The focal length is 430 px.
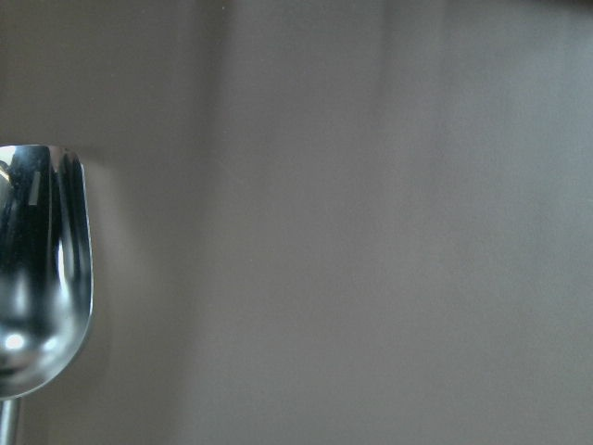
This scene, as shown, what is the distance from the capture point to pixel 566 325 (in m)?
0.29

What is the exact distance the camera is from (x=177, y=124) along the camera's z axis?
0.898 feet

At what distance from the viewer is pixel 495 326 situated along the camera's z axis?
0.29 m

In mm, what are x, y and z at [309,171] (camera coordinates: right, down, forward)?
(8, -33, 280)

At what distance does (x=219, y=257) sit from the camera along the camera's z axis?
0.28m

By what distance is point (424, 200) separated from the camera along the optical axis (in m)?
0.28

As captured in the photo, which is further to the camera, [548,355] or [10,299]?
[548,355]

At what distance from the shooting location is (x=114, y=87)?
27.0 centimetres

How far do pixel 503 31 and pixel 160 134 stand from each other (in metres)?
0.23

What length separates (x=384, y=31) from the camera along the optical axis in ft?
0.92

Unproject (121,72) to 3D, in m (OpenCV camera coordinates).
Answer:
(-0.111, -0.094, 0.270)

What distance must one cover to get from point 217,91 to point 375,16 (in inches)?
4.49

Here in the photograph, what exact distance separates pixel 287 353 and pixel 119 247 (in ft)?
0.42

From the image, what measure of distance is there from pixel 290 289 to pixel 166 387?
103 mm

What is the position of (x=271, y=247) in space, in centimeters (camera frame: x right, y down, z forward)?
(-1.7, 1.8, 28.0)

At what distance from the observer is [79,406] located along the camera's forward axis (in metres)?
0.28

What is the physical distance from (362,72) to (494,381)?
0.23 metres

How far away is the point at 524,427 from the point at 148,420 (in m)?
0.26

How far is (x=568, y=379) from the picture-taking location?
29.6cm
